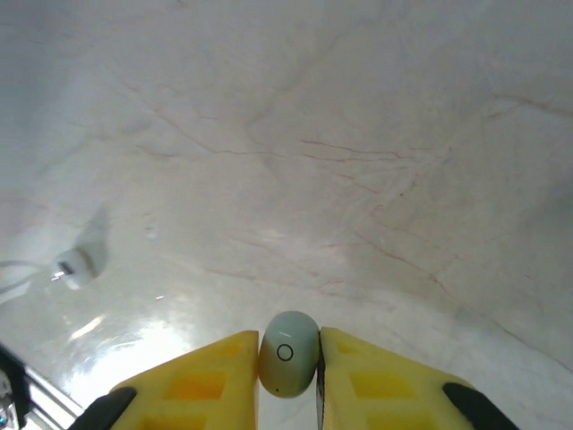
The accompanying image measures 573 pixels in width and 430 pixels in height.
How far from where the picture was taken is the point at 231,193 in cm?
13.1

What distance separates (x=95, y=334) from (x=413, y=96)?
21.8 centimetres

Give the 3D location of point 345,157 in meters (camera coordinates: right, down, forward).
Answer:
(0.019, -0.018, 0.106)

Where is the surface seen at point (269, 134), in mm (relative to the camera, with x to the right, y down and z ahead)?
(-4, -27, 117)

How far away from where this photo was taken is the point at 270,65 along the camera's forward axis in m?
0.11

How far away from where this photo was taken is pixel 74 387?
25.0 cm

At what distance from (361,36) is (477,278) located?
0.240 feet

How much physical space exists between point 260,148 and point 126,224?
0.09 m

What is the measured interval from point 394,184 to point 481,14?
0.147 ft

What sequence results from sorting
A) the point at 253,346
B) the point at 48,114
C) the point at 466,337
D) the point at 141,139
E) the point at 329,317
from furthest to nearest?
the point at 48,114, the point at 141,139, the point at 329,317, the point at 466,337, the point at 253,346

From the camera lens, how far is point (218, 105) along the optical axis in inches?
4.85

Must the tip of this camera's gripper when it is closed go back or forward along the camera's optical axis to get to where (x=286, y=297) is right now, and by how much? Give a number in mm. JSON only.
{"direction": "forward", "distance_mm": 39}

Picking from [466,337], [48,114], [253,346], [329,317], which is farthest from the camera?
[48,114]

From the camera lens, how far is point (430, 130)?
92 mm

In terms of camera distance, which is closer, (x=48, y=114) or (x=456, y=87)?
(x=456, y=87)

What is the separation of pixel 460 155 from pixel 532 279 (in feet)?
0.12

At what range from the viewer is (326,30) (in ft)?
0.32

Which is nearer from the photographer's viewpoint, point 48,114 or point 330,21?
point 330,21

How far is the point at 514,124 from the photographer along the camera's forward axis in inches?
3.27

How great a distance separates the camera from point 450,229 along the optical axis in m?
0.10

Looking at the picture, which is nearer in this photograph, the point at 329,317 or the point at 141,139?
the point at 329,317

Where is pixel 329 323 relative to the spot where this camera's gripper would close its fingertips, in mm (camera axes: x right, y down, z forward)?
(15, 3, 32)

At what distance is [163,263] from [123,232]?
2.8 centimetres

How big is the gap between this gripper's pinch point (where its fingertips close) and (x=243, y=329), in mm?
59

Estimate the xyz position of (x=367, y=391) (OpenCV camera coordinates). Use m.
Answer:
(0.017, 0.036, 0.071)

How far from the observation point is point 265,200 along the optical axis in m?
0.12

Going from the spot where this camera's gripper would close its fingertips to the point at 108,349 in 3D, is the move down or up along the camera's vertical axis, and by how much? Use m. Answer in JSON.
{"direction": "down", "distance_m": 0.045}
